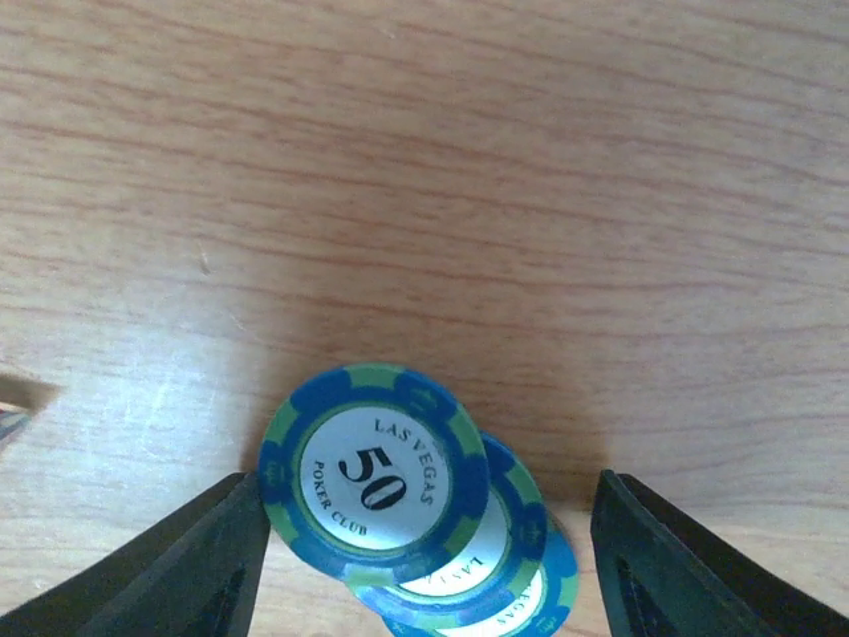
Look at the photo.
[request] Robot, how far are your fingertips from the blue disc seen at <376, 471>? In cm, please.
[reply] I'd put it at 1.5 centimetres.
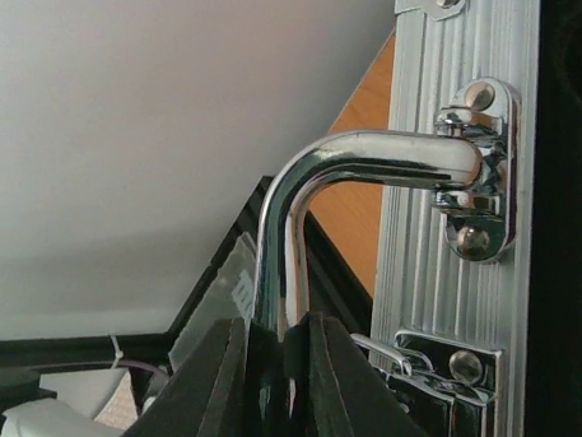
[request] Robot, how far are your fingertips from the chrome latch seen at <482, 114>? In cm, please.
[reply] I'd put it at 5.8 centimetres.
